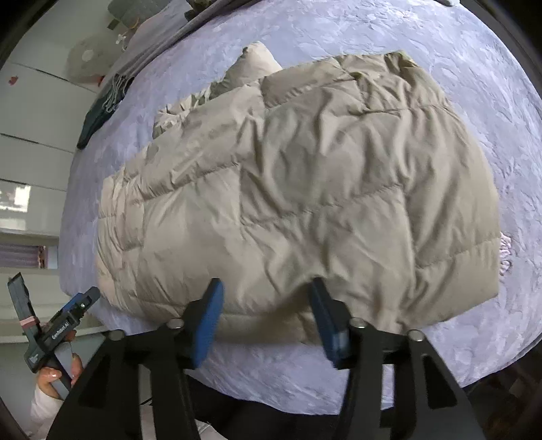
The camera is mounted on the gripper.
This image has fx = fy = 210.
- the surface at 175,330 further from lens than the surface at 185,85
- no
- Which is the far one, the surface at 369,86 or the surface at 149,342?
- the surface at 369,86
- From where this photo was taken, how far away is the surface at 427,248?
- 10.0 centimetres
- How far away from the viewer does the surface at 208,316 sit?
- 9.0 centimetres
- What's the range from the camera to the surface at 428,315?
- 9.8 centimetres
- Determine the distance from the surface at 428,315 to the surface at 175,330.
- 14.8 centimetres
